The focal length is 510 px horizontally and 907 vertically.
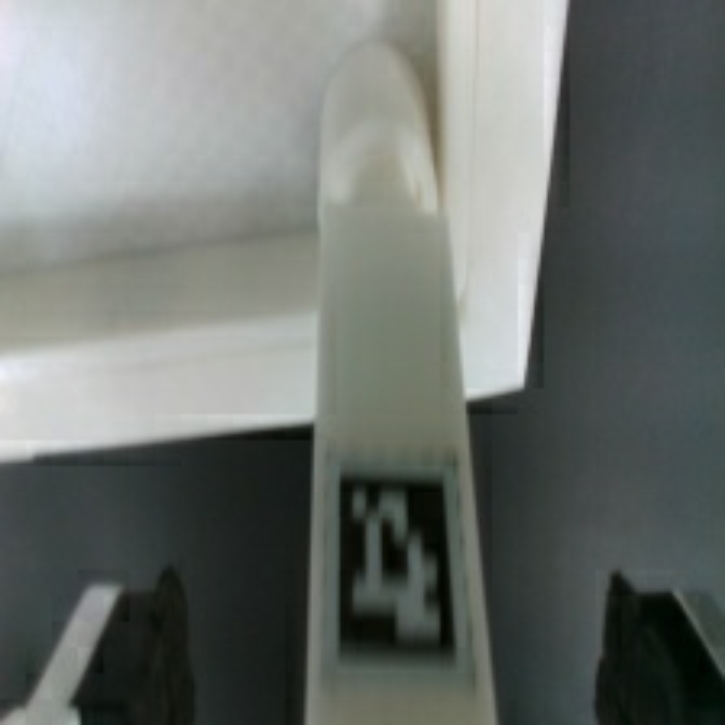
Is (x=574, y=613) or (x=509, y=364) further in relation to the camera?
(x=574, y=613)

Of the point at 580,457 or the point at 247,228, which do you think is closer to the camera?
the point at 247,228

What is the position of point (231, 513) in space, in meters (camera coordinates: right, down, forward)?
(-0.065, 0.042, 0.244)

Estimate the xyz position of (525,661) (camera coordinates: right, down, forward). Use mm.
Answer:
(94, 102, 304)

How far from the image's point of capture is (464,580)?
0.094m

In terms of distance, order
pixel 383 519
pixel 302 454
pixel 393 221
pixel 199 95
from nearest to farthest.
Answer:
pixel 383 519, pixel 393 221, pixel 199 95, pixel 302 454

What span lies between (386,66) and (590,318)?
0.103 m

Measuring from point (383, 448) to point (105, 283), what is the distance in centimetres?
12.4

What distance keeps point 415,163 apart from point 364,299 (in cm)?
3.5

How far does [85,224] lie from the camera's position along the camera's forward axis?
0.583 ft

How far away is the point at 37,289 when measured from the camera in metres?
0.180

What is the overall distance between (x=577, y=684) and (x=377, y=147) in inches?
10.39

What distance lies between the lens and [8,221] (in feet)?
0.578

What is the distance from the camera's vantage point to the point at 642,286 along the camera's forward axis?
0.634 ft

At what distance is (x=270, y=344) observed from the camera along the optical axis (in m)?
0.166

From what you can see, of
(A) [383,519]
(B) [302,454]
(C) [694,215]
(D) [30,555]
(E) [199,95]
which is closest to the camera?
(A) [383,519]

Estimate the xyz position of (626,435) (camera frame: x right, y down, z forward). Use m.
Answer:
(0.114, 0.019, 0.227)

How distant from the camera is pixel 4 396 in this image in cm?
17.5

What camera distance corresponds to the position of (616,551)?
262mm

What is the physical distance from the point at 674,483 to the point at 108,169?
250mm

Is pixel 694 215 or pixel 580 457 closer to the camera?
pixel 694 215

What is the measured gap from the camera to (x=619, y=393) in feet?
0.709

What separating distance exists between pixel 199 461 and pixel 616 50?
7.29 inches
